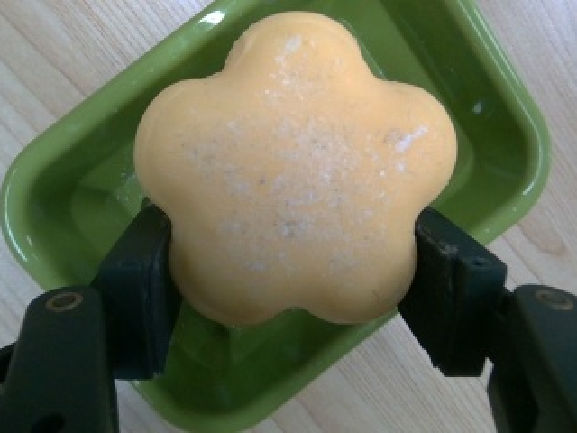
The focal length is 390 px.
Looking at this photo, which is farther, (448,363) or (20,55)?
(20,55)

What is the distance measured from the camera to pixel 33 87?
0.114m

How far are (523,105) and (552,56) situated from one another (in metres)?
0.070

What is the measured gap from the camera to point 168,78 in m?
0.089

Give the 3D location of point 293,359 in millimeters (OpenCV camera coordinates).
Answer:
(1, 37, 102)

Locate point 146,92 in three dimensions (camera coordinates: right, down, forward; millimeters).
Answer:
(-33, -29, 88)

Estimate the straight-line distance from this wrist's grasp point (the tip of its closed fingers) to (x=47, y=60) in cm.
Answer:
9.2

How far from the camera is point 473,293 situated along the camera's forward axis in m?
0.070

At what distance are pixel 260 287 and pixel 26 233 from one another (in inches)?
2.24

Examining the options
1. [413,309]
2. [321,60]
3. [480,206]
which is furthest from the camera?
[480,206]

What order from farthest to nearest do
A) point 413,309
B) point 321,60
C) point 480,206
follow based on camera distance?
point 480,206
point 413,309
point 321,60

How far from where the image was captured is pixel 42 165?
0.275ft

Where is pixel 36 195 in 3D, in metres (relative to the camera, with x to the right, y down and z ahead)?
(-0.059, -0.005, 0.087)

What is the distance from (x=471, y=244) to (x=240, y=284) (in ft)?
0.143

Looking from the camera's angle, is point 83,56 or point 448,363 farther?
point 83,56

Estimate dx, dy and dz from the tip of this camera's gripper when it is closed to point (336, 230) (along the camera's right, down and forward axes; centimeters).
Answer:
(0.7, -0.4, -4.3)

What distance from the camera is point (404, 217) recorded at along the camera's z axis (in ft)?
0.237

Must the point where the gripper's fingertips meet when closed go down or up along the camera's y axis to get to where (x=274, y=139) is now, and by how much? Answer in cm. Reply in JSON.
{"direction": "up", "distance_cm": 1.9}

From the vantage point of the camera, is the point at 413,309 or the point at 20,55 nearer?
the point at 413,309

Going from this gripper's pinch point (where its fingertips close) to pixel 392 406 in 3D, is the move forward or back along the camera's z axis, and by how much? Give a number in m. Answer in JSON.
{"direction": "forward", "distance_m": 0.038}

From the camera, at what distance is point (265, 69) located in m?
0.064

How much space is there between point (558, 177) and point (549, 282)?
0.130 feet

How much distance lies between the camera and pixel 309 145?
2.59 inches

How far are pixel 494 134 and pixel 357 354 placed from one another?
0.087 metres

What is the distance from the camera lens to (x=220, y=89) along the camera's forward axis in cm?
6.6

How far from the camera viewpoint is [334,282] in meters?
0.073
